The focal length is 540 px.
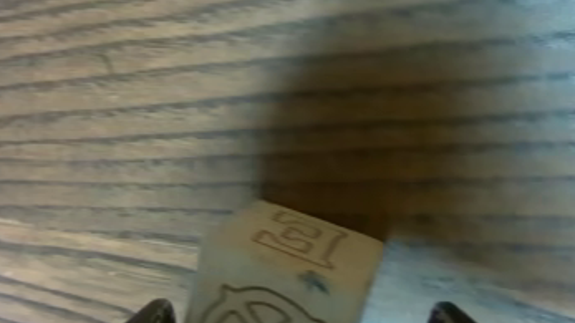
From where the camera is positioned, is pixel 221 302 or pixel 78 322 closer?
pixel 221 302

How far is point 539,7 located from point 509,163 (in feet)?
0.102

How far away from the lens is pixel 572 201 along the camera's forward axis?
0.105 metres

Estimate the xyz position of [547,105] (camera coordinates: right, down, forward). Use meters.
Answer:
(0.051, -0.011, 0.103)

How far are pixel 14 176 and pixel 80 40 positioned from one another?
0.136 feet

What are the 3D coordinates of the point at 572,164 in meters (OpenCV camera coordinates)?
(0.056, 0.001, 0.104)

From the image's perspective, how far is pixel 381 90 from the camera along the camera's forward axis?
112 mm

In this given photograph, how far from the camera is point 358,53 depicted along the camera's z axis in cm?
11.2

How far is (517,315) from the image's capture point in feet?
0.366

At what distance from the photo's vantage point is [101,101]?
5.19 inches

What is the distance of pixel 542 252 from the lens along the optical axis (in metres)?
0.108

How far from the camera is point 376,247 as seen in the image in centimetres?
11.2

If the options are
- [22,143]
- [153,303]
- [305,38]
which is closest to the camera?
[153,303]

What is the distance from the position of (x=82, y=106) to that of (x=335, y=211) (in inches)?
2.67

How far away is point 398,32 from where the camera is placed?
0.359 ft

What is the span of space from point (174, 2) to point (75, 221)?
2.42 inches

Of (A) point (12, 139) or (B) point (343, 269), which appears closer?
(B) point (343, 269)
